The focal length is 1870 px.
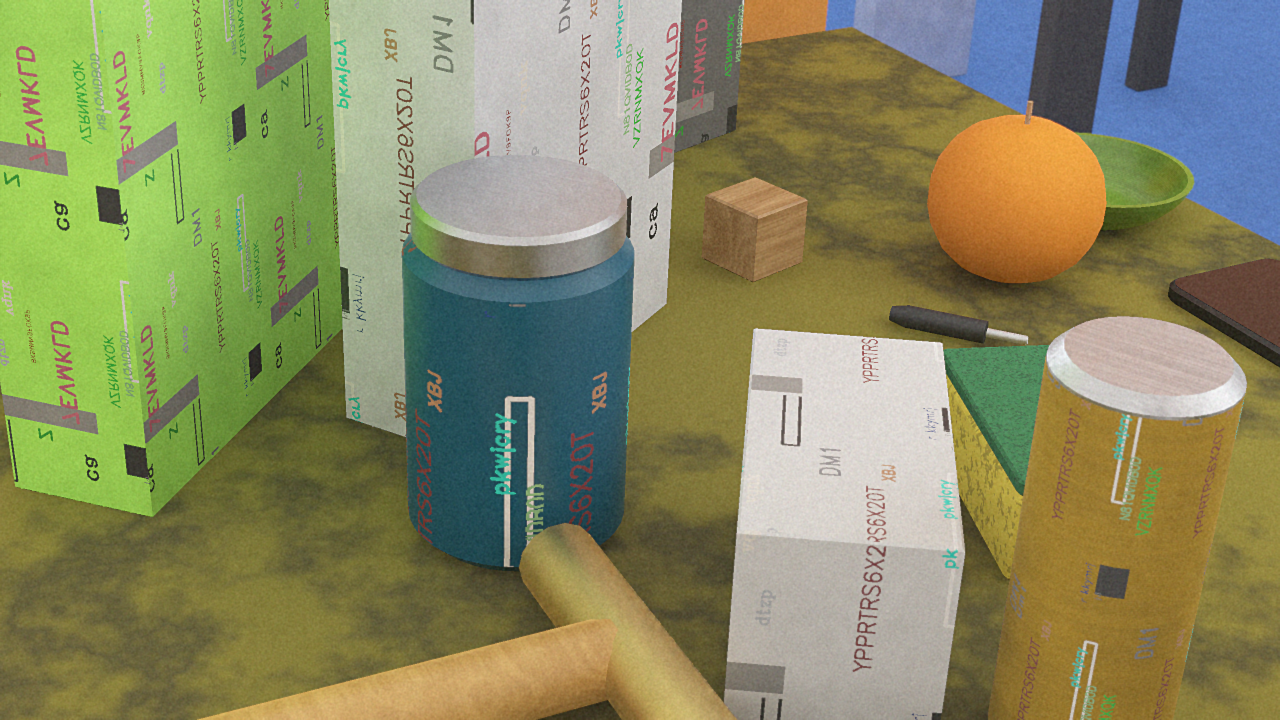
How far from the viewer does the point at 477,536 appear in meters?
0.623

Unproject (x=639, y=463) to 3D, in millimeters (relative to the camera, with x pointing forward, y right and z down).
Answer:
(699, 0, 39)

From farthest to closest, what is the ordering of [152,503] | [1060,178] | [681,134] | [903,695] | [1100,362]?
1. [681,134]
2. [1060,178]
3. [152,503]
4. [903,695]
5. [1100,362]

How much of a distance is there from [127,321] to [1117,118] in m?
3.301

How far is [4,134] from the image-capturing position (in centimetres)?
59.8

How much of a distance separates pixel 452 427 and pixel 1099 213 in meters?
0.349

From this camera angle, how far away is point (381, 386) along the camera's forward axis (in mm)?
703

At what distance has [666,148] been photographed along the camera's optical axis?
773 millimetres

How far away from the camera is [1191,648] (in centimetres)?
61.1

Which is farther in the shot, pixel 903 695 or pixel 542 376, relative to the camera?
pixel 542 376

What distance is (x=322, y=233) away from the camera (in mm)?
748

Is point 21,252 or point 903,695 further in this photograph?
point 21,252

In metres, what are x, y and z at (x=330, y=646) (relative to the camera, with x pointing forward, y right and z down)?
(0.595, -0.099, 0.091)

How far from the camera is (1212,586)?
25.31 inches

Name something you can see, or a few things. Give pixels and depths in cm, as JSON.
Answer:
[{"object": "block", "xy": [754, 229], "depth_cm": 82.6}, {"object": "jar", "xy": [516, 354], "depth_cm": 58.8}]

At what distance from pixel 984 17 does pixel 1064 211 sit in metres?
3.543

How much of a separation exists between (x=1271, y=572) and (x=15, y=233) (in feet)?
1.455

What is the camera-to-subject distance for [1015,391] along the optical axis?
2.214ft
